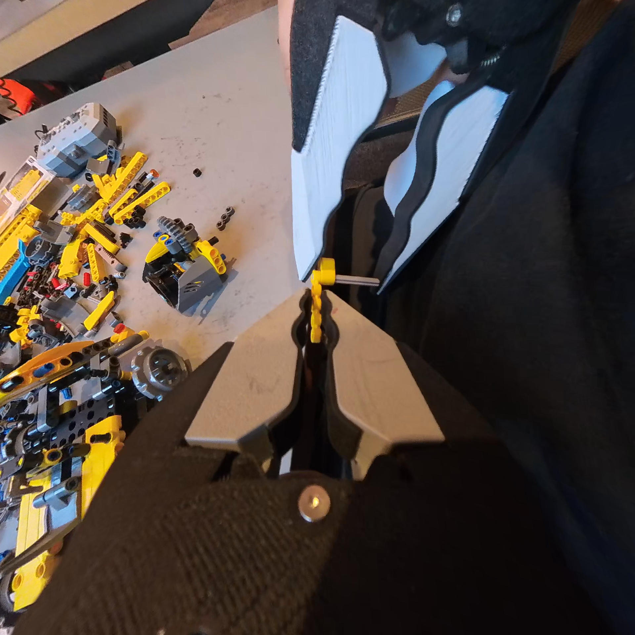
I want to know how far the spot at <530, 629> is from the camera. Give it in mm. Close to 37 mm.
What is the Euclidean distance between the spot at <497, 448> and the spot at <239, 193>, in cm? Best guess: 25.9 cm.
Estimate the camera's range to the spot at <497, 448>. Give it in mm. The camera is 63 mm from the spot at <497, 448>.
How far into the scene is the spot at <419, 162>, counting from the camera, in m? About 0.125 m from the camera.
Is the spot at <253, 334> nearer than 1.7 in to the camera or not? No
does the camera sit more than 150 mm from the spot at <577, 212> No
